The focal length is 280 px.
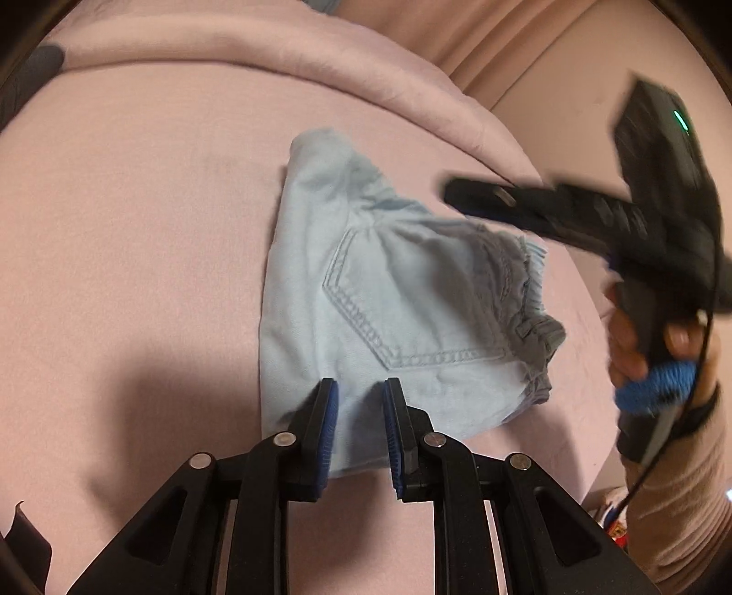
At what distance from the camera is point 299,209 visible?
0.517ft

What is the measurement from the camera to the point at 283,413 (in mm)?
117

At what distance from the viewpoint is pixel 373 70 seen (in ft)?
1.044

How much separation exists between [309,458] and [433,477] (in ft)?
0.115

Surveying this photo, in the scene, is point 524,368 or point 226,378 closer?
point 226,378

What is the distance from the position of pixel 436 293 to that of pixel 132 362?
17.3 centimetres

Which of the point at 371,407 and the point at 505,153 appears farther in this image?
the point at 505,153

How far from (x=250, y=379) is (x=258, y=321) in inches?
1.20

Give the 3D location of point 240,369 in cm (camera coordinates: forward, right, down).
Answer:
(12.3, -5.5, 2.6)

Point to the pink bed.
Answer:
(137, 238)

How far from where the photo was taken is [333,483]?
0.394 ft

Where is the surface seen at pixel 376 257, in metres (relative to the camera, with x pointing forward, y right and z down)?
(0.173, 0.011, -0.035)

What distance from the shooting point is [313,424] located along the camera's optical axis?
88 millimetres

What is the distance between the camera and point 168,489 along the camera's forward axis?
51 millimetres

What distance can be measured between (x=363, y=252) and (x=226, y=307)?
8.7 cm

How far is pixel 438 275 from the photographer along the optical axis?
17.7 cm

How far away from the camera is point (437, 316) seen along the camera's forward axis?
170 mm

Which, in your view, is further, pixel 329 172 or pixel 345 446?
pixel 329 172
